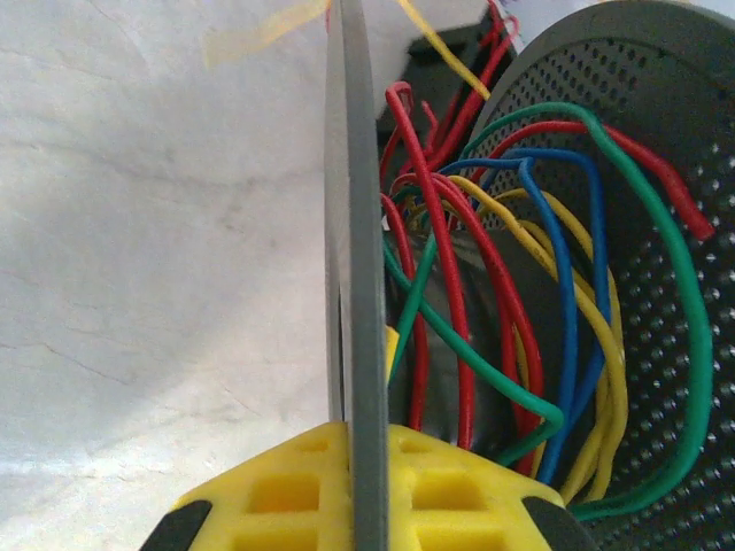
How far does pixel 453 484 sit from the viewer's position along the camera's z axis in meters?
0.07

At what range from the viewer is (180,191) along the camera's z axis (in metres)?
0.31

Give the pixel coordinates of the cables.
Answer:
(461, 321)

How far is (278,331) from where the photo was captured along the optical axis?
15.31 inches

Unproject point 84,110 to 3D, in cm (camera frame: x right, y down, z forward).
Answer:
(-16.1, -9.7, 25.9)

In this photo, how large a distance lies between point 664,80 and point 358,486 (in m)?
0.10

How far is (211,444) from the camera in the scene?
367mm

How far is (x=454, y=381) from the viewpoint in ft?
0.34

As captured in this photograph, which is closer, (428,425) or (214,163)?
(428,425)

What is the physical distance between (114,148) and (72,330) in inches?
4.56

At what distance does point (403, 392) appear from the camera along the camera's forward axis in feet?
0.33

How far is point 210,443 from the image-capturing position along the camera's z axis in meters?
0.37

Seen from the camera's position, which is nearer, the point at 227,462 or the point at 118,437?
the point at 118,437

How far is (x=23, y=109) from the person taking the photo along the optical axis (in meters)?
0.24

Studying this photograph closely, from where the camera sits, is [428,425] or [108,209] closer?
[428,425]

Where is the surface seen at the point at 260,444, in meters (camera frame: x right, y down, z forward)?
(-0.090, 0.150, 0.402)

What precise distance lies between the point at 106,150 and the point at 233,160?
0.08 m

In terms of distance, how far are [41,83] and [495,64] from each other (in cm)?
31.2
